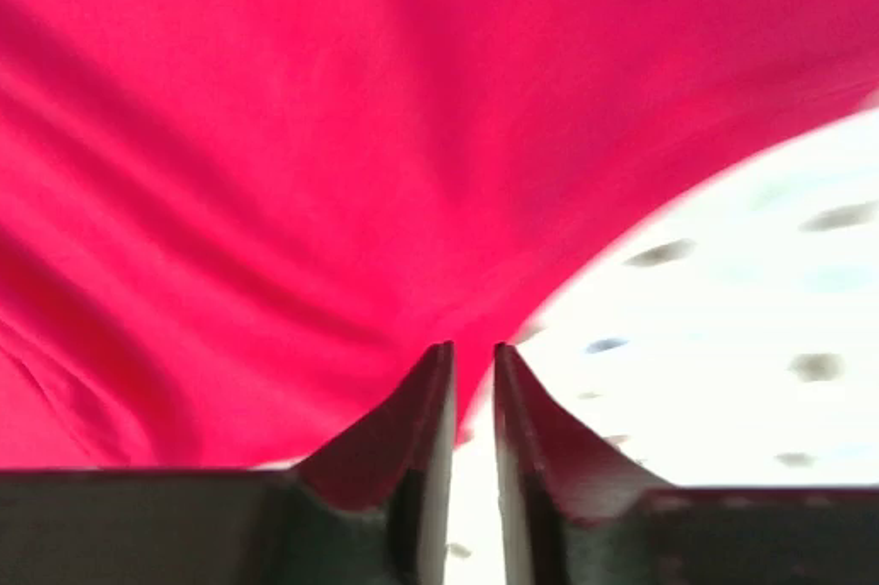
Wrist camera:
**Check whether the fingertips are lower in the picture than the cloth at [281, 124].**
Yes

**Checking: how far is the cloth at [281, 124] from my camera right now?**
17.2 centimetres

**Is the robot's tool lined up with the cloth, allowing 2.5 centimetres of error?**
No

